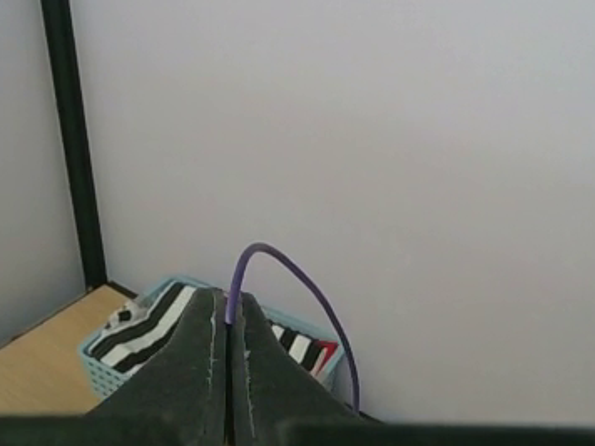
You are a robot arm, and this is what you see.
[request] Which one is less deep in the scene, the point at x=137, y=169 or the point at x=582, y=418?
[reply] point at x=582, y=418
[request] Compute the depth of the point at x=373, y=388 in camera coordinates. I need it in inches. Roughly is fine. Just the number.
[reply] 34
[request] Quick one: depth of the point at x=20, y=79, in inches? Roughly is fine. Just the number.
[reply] 35
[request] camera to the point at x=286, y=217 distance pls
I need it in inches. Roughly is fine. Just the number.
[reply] 32
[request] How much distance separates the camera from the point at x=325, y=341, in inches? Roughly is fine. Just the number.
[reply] 33
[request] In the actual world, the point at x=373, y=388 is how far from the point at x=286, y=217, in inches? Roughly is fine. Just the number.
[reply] 10
